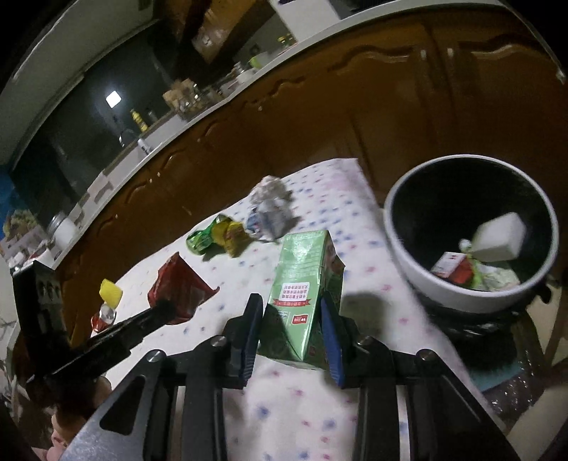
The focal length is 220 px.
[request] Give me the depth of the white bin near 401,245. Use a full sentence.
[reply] The z-distance from the camera to the white bin near 401,245 is 173 mm.
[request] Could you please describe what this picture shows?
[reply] A robot gripper is reaching over a table with a floral cloth in a kitchen, where there are crumpled wrappers, a carton and a round bin with some items inside.
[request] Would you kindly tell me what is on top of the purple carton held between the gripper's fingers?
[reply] The carton is green, not purple.
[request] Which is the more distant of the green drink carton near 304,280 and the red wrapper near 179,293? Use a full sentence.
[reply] Out of the green drink carton near 304,280 and the red wrapper near 179,293, the one further from the camera is the red wrapper.
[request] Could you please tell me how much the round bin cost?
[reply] I can't tell its price from the photo.
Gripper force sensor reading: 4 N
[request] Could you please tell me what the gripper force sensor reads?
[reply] It reads 4 N.
